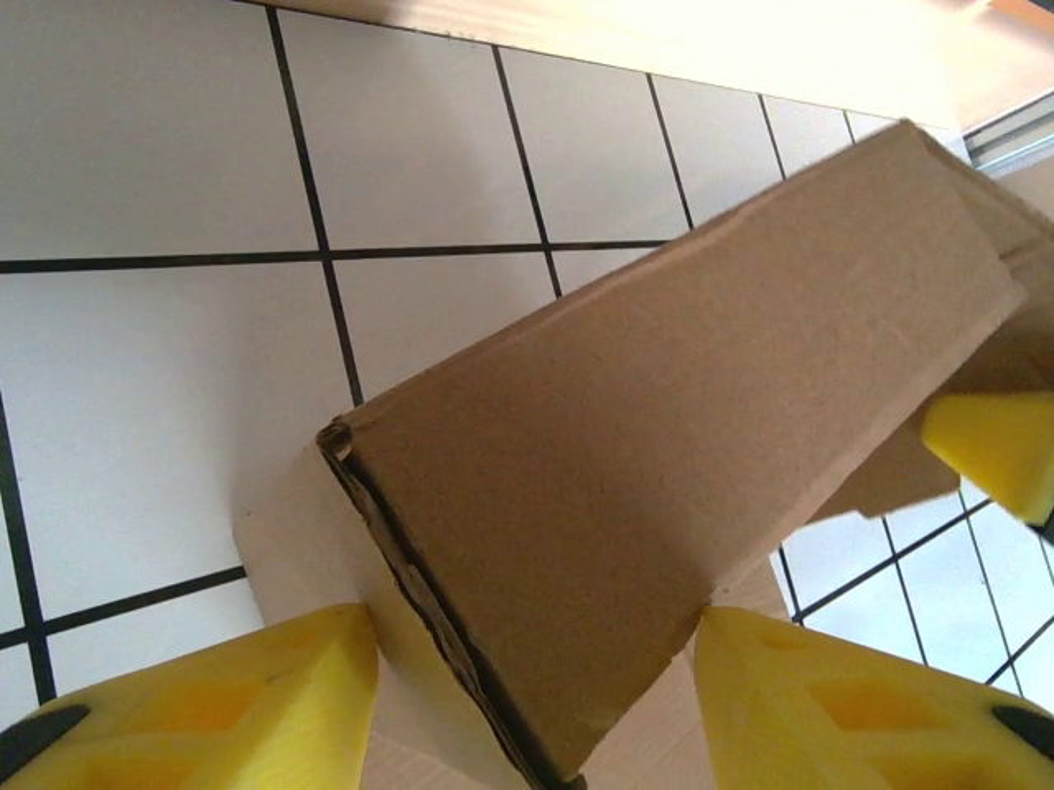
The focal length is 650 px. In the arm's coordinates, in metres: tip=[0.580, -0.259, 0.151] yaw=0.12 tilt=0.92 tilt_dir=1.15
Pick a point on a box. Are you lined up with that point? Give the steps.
Box: pixel (536, 509)
Going straight down, the gripper lands at: (533, 635)
Gap right in the image ≈ -0.006 m
Gap up in the image ≈ 0.017 m
Image right, in the arm's axes = (cos(yaw), sin(yaw)) = (cos(0.12), sin(0.12)) = (0.993, 0.120)
Image up, in the arm's axes = (-sin(yaw), cos(yaw)) = (-0.120, 0.993)
Move = gap right × image right + gap up × image up = -0.006 × (0.993, 0.120) + 0.017 × (-0.120, 0.993) = (-0.008, 0.016) m
New position = tip + move = (0.580, -0.259) + (-0.008, 0.016) = (0.572, -0.243) m
Length of the move = √((-0.008)² + 0.016²) = 0.018 m
Lined up (within 0.02 m)? 0.018 < 0.02, so yes
